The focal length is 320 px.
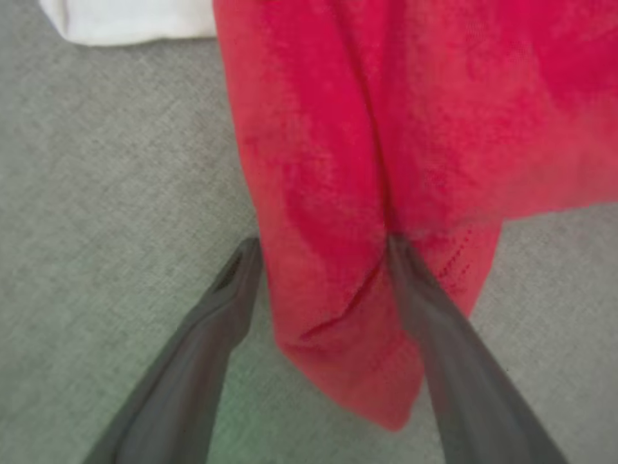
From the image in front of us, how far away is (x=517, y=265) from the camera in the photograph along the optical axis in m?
0.100

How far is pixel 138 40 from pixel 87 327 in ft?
0.277

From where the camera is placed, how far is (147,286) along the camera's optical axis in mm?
93

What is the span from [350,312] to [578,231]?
8.7 cm

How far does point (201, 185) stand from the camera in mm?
94

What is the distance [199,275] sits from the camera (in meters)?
0.093

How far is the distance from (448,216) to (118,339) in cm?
10.3

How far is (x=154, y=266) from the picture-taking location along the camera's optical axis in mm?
93

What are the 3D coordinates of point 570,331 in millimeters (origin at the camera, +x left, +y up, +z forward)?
(-94, -36, 104)

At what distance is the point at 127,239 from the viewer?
0.307ft

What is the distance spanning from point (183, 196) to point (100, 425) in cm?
6.9

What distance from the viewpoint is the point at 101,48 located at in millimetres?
96

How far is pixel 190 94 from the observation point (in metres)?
0.095

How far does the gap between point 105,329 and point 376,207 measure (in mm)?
85

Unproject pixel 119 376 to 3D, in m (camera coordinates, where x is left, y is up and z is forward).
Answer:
(0.053, -0.041, 0.093)

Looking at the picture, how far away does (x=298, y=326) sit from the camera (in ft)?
0.298

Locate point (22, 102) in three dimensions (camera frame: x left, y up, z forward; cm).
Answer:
(8.5, 3.8, 9.5)

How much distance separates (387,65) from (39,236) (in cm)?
11.3
